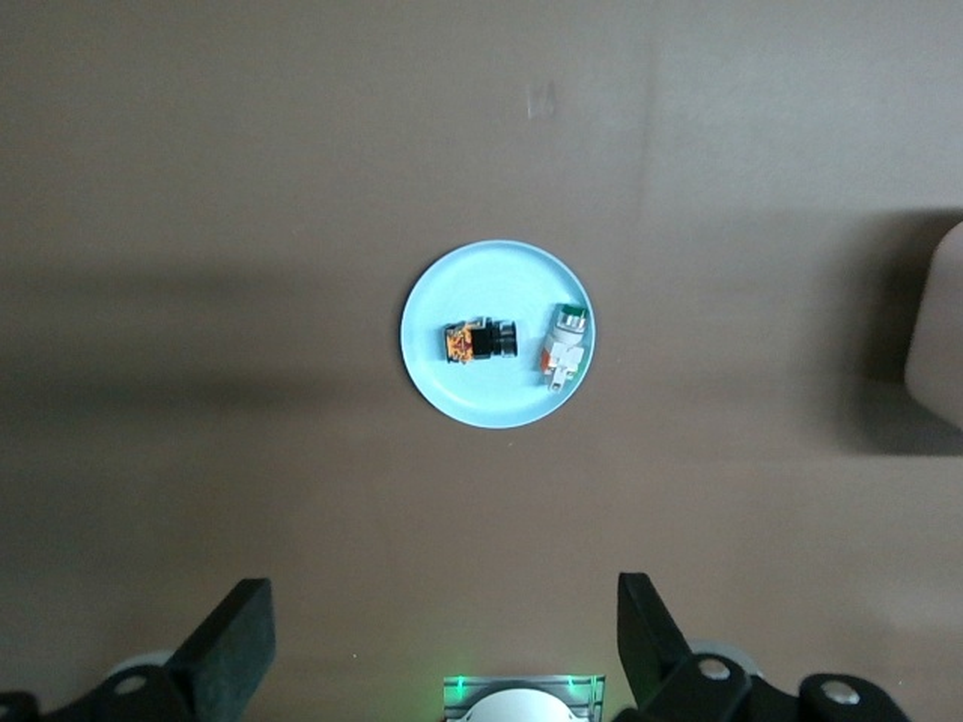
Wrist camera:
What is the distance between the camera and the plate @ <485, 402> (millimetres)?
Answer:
594 millimetres
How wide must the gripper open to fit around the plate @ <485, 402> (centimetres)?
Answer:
18.7 centimetres
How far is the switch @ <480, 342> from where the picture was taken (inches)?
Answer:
21.5 inches
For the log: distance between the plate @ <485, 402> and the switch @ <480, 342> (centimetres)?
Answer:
7.6 centimetres
